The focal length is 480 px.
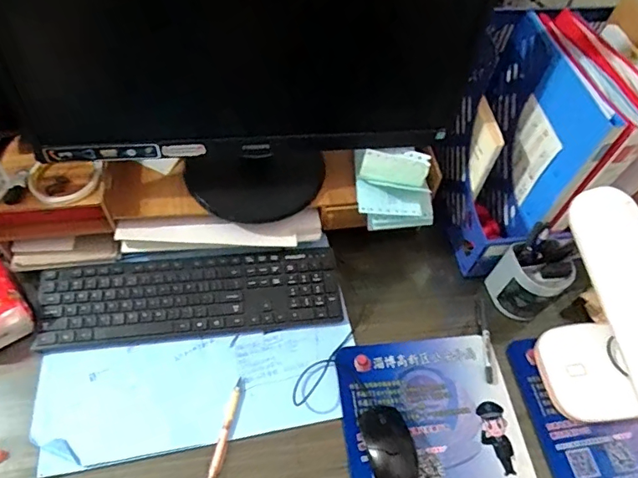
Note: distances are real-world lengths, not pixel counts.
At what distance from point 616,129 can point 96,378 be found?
2.393 ft

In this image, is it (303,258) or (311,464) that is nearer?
(311,464)

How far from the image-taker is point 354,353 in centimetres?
69.4

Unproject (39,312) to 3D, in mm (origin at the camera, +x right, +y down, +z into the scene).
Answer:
(-397, 105, 686)

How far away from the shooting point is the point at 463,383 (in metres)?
0.69

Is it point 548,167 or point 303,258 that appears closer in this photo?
point 548,167

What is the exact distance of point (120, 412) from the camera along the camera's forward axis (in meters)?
0.64

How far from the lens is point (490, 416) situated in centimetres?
66.3

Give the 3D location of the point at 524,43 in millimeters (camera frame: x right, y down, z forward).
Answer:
(287, -272, 673)

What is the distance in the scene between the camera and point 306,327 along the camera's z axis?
2.317ft

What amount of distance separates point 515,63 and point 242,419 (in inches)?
24.86

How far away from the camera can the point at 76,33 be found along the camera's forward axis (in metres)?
0.46

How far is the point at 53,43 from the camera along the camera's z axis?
47.3 cm

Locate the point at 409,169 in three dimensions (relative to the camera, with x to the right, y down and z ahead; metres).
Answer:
(0.126, -0.098, 0.674)

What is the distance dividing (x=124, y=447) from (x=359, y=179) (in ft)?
1.55

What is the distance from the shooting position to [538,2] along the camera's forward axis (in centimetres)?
71.0

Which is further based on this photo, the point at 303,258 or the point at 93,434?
the point at 303,258

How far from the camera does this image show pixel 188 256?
732 millimetres

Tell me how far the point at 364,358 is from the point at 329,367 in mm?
55

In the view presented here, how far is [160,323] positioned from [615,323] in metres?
0.56

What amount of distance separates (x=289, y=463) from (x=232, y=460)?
0.237 ft
